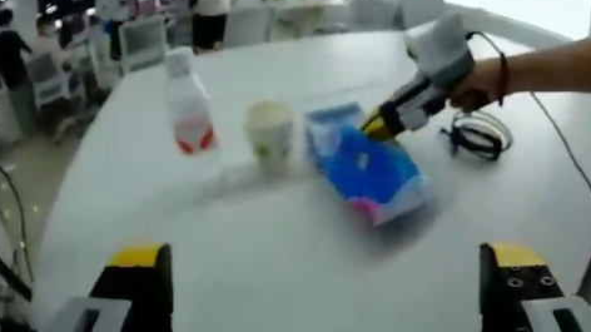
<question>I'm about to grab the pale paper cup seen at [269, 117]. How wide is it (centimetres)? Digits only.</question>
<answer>5.3</answer>
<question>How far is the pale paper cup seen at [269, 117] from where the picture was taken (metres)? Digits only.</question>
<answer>0.337</answer>
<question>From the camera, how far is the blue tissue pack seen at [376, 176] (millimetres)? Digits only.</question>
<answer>276</answer>
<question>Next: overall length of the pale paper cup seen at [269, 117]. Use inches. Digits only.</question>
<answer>3.6</answer>
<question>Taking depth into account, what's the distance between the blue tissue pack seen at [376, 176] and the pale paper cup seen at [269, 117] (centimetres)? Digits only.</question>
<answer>15.4</answer>
